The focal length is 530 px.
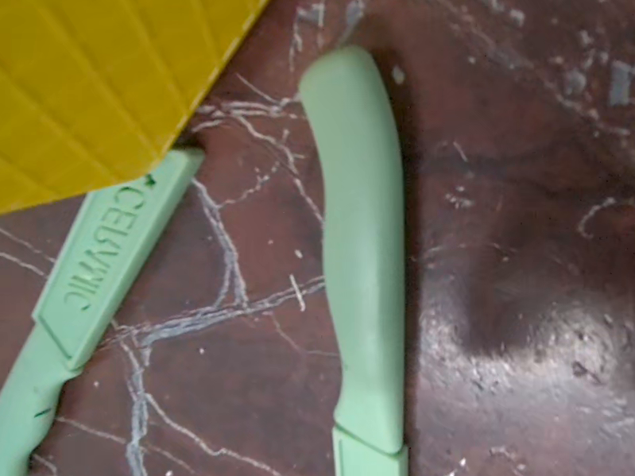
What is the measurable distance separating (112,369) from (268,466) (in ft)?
0.20

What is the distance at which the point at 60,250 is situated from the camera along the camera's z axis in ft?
0.59

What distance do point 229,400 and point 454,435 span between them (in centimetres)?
7.1

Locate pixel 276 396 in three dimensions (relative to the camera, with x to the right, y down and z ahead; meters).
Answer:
(-0.010, 0.042, 0.159)

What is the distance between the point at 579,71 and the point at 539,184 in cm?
2.1

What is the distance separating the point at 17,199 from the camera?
12.9 cm

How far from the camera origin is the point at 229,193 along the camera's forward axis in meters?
0.15

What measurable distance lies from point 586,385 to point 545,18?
71 mm

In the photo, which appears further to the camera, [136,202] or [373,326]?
[136,202]

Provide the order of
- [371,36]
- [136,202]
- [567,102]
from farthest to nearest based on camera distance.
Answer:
[136,202]
[371,36]
[567,102]

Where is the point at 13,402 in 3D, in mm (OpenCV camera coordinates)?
(-95, 52, 212)

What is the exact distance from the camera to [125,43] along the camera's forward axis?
4.35 inches

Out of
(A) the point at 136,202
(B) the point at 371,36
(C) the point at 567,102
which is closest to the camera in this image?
(C) the point at 567,102

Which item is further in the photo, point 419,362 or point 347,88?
point 419,362

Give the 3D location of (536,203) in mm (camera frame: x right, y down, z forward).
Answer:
(44, -7, 102)

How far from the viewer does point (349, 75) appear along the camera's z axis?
0.11 m

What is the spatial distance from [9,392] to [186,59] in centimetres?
14.2

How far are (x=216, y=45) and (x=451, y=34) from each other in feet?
0.16

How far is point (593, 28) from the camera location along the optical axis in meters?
0.09

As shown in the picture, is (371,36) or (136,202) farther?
(136,202)

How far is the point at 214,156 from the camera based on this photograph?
0.15m

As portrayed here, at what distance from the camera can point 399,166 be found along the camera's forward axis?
0.11 metres

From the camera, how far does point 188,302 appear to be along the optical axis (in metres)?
0.17
